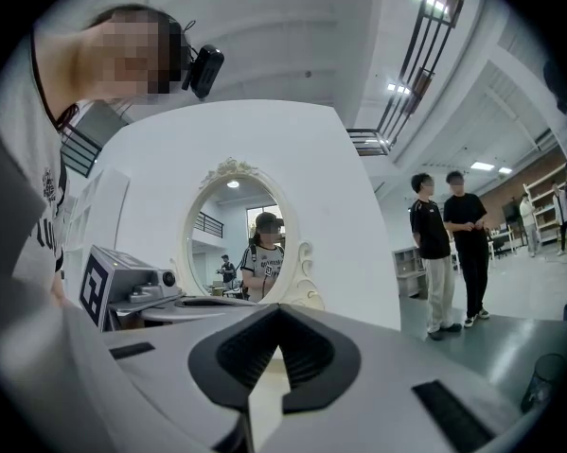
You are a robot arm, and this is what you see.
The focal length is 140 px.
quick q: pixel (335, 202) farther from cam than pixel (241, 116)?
no

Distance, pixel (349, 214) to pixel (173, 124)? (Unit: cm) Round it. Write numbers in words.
one hundred forty-three centimetres

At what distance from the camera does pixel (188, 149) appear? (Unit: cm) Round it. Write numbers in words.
seventy-one centimetres

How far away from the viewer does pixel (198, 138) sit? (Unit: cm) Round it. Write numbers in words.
seventy-three centimetres

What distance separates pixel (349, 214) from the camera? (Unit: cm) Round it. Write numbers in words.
fifty-one centimetres

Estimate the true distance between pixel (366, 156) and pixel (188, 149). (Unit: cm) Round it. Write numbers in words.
two hundred fifty-eight centimetres

